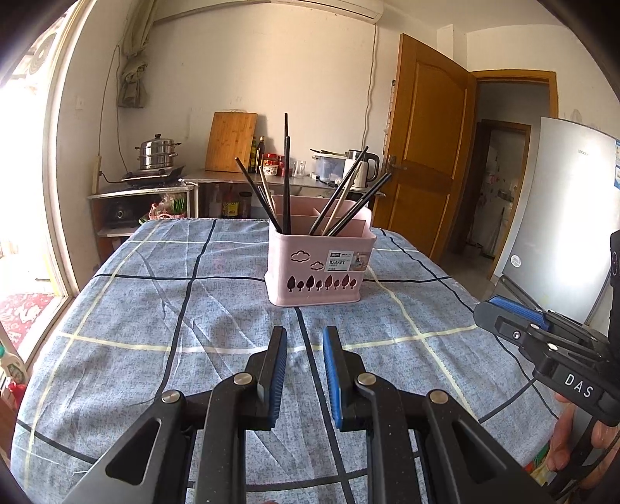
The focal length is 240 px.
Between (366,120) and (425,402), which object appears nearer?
(425,402)

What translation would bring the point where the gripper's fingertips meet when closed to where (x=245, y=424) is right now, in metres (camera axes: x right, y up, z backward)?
(-0.020, -0.016, 0.065)

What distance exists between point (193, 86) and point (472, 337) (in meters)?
1.951

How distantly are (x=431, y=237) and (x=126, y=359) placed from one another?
2.003m

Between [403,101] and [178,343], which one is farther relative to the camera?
[403,101]

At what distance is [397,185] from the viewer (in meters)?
1.465

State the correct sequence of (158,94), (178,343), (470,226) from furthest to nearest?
(470,226) → (158,94) → (178,343)

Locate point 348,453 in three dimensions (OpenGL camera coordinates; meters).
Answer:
(0.036, -0.161, -0.164)

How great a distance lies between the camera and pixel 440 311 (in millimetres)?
369

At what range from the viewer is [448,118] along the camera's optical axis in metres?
1.255

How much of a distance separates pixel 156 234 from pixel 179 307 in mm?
311

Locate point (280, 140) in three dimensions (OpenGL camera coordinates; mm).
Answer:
(-191, 931, -1500)

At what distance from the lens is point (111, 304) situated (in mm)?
266

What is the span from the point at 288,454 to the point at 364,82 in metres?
2.046

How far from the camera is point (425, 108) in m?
1.201

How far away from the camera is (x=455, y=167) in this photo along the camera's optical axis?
147.1cm

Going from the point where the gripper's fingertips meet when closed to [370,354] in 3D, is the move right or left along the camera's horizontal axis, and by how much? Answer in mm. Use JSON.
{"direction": "right", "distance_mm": 79}

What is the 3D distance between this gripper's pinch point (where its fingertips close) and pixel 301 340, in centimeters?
16.0

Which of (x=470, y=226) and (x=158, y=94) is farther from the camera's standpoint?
(x=470, y=226)

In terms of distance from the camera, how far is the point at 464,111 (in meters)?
1.226

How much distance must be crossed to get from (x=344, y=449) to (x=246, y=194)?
1.590 metres

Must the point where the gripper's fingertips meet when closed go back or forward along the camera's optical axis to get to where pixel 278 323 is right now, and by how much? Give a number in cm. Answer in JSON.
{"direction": "forward", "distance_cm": 17.3}

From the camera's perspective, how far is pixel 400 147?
1.333 metres

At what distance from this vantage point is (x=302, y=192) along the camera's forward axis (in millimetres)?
1707

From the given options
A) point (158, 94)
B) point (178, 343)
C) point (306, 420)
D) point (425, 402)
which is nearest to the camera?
point (425, 402)

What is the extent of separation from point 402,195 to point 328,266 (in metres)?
1.436

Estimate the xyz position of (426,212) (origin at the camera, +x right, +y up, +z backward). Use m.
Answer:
(0.914, 0.455, -1.623)
